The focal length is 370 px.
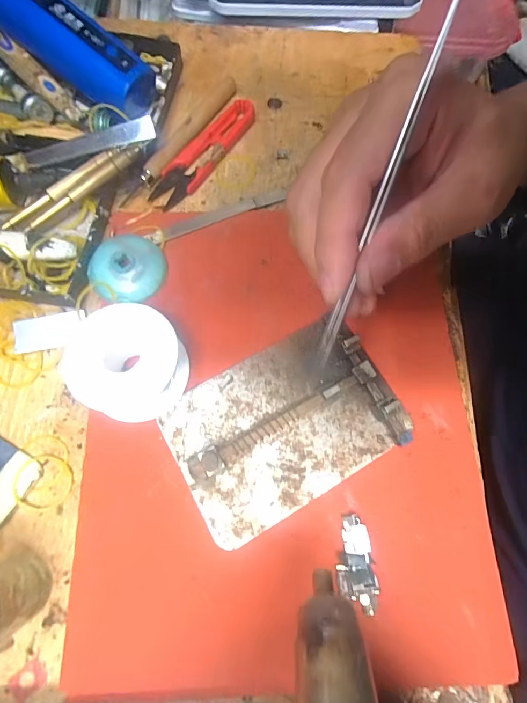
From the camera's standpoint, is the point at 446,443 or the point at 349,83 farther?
the point at 349,83

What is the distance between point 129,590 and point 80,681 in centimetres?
3.8

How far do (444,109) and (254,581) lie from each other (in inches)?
8.50

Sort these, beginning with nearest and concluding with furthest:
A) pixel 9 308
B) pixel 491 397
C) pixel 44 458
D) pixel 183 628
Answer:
1. pixel 183 628
2. pixel 44 458
3. pixel 9 308
4. pixel 491 397

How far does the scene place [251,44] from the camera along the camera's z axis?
0.294 m

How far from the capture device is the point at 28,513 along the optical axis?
187mm

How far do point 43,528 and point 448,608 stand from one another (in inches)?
7.94

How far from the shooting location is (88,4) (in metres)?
0.445

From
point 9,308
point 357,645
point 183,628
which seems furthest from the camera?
point 9,308

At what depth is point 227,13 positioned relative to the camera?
30.2cm

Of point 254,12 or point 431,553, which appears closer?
point 431,553

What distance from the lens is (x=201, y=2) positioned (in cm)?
30.7

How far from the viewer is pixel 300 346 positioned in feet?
0.691

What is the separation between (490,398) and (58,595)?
0.364 metres

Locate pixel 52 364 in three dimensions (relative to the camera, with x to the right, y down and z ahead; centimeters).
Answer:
(-12.0, 0.7, 21.1)

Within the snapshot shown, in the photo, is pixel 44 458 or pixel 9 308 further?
pixel 9 308

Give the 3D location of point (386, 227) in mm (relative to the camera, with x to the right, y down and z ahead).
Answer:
(46, -47, 140)

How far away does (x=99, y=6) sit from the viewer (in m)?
0.448

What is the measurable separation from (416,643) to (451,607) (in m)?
0.024

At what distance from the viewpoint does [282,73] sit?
0.284m

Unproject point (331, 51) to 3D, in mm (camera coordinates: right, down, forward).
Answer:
(54, -238, 295)

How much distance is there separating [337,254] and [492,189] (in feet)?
0.226

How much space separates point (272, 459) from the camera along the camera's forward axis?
0.630ft
